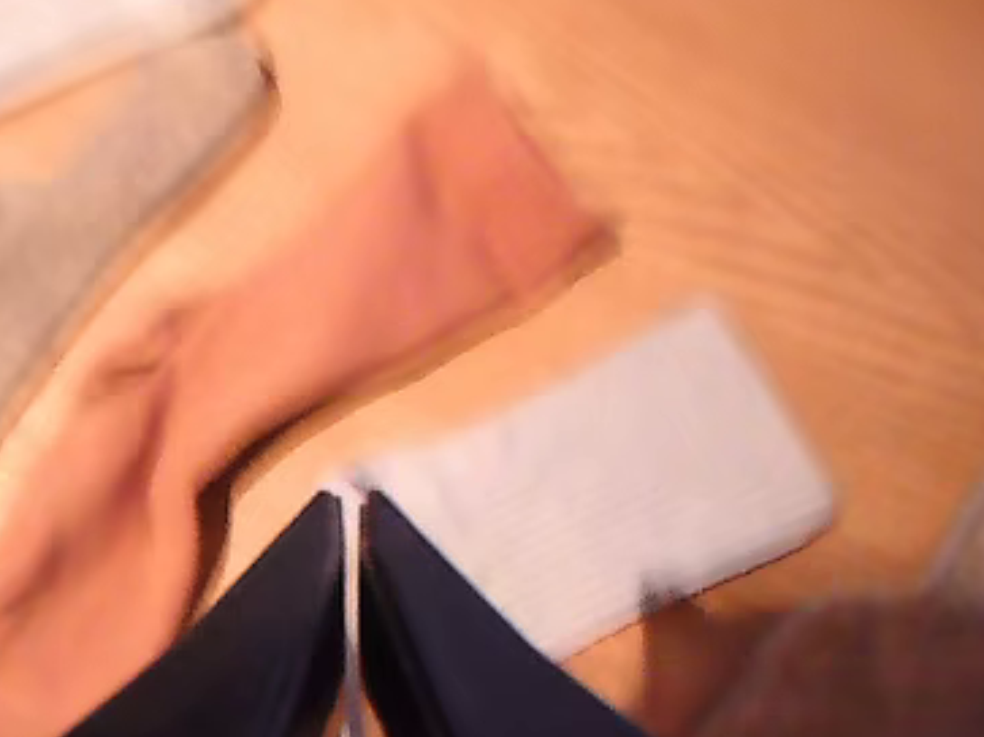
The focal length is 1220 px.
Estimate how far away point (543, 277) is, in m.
0.369
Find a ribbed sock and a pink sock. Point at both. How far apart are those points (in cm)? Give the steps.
Ribbed sock: at (611, 483), depth ≈ 35.2 cm
Pink sock: at (261, 377), depth ≈ 34.5 cm
Gap across the image ≈ 10.5 cm
Depth gap = 35.2 − 34.5 = 0.7 cm
Total distance = √(gap across the image² + depth gap²) = √(10.5² + 0.7²) = 10.5 cm
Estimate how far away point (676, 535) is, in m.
0.345
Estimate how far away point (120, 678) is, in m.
0.337
